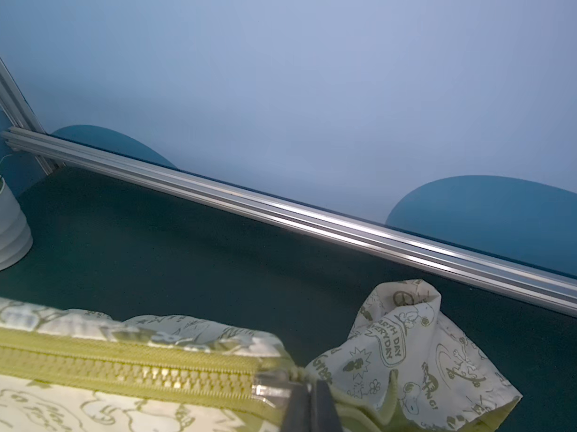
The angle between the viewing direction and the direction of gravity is 46°.
